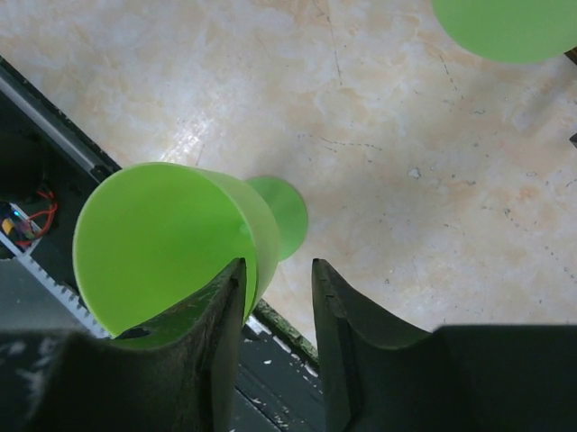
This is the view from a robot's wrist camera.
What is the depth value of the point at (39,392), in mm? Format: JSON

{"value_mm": 31}

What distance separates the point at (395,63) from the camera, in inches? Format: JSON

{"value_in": 10.8}

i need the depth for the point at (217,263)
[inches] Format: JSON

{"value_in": 9.1}

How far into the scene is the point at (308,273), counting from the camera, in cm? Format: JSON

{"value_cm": 30.3}

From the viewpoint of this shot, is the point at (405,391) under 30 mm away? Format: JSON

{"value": false}

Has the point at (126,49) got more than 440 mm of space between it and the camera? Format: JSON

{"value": false}

